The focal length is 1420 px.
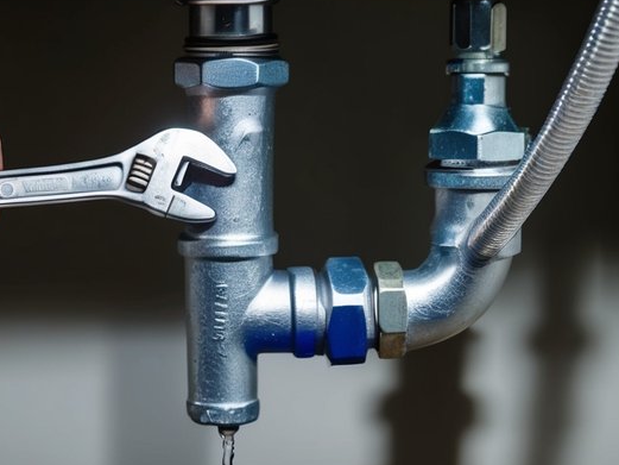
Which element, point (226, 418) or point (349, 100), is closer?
point (226, 418)

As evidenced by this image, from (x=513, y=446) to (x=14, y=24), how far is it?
0.43 m

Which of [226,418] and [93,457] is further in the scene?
[93,457]

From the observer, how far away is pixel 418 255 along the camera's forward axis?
3.03 ft

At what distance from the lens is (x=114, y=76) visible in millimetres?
897

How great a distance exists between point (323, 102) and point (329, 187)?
0.05m

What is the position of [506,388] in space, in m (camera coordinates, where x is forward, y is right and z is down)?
(0.95, 0.13, 0.10)

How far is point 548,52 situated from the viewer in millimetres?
920

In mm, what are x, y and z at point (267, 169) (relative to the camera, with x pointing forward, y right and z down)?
(743, -22, -33)

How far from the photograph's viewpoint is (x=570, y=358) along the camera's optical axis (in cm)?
95

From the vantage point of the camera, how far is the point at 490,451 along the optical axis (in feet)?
3.13

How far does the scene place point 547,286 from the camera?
946 millimetres

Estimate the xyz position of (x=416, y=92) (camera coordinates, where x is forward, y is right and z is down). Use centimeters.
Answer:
(92, 7, -9)

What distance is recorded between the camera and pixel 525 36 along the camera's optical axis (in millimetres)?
919

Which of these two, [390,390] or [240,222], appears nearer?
[240,222]

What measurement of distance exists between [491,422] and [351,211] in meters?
0.17

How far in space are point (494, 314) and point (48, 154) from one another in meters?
0.31

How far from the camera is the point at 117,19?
895 mm

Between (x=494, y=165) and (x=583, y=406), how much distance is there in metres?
0.27

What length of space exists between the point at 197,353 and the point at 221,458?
0.21 m

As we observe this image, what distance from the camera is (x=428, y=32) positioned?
92 cm
